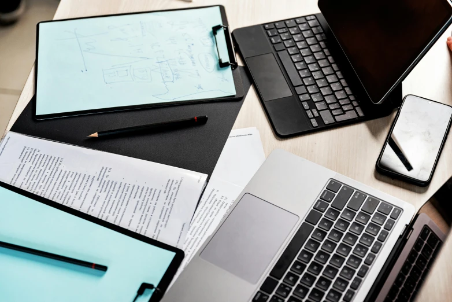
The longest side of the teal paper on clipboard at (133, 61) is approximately 30.0 centimeters.
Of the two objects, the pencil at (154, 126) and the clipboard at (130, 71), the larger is the clipboard.
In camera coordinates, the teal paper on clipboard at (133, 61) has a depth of 91.0 centimeters.
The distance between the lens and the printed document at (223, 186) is 81.1 centimeters.
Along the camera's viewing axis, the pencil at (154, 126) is 85.1 centimeters out.
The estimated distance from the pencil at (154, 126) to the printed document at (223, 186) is 13.5 centimeters.
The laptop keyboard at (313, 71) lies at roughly 89.1 centimeters from the camera.
